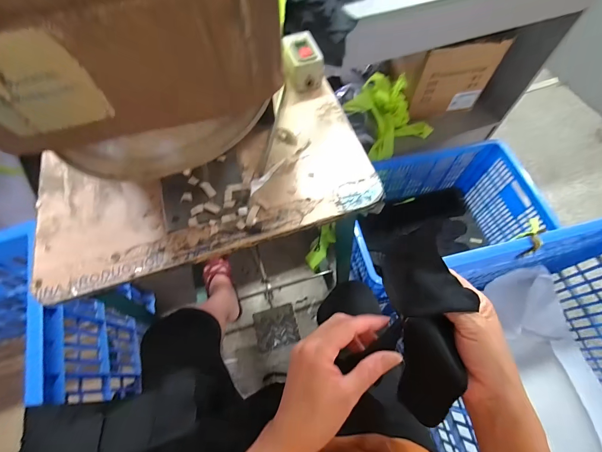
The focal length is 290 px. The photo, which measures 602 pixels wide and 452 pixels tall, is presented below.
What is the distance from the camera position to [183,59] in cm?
18.8

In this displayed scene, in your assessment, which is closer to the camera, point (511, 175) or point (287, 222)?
point (287, 222)

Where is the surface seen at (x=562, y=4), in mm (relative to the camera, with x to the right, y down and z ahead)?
(688, -583, 772)

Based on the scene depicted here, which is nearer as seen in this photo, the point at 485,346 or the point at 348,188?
the point at 485,346

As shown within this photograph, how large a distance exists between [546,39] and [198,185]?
112.7 centimetres

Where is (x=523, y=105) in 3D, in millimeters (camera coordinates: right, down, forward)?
(1130, -611, 1488)

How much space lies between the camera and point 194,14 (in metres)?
0.170

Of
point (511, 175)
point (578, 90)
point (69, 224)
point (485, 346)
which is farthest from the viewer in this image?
point (578, 90)

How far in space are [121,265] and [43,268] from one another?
0.326 ft

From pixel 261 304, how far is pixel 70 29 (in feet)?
3.278

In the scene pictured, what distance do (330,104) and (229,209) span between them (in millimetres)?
250

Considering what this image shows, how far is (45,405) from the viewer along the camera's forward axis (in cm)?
44.1

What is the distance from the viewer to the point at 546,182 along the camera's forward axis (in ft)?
3.921

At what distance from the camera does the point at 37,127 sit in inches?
7.78

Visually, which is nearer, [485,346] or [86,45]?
[86,45]

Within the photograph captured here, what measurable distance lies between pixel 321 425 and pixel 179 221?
0.992 ft

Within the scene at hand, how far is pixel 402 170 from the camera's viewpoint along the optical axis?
1.033m

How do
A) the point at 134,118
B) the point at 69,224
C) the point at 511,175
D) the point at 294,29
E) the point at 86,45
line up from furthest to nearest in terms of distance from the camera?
1. the point at 511,175
2. the point at 294,29
3. the point at 69,224
4. the point at 134,118
5. the point at 86,45

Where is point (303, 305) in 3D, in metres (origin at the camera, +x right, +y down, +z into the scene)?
(0.009, 0.289, 1.064)

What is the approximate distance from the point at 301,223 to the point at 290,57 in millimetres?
287

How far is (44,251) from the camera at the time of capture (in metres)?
0.389

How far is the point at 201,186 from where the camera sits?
42.6cm

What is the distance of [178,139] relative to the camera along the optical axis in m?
0.234
